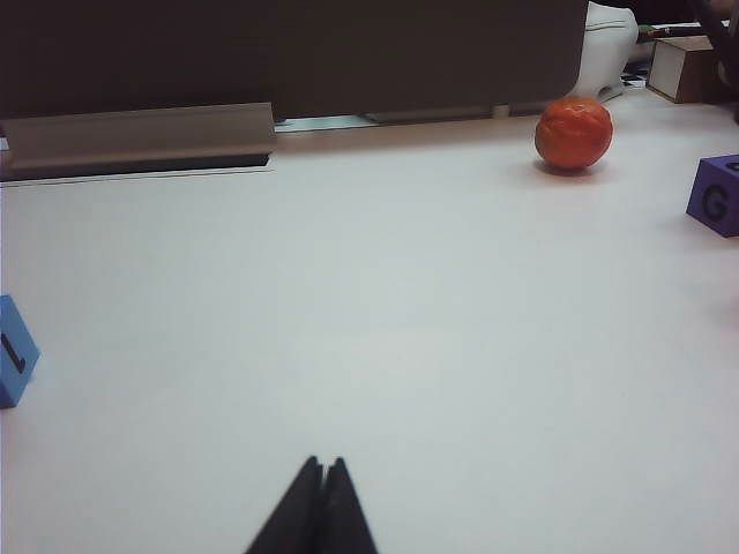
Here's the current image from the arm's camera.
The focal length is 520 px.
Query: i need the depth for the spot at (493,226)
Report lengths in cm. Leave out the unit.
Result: 48.5
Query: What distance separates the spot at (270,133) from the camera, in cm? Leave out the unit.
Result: 72.3
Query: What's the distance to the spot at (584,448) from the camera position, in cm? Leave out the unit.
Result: 27.2
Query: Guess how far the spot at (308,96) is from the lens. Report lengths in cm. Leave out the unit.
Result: 73.1
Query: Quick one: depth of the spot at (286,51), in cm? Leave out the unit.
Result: 69.5
